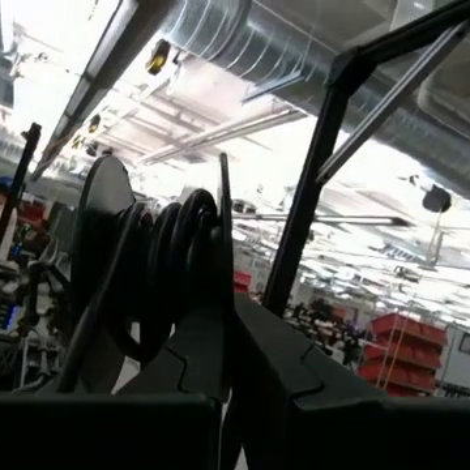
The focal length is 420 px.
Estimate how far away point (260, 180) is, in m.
5.28
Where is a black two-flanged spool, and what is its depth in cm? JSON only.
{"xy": [150, 265], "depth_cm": 11.3}
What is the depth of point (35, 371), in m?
0.44
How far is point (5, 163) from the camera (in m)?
5.56
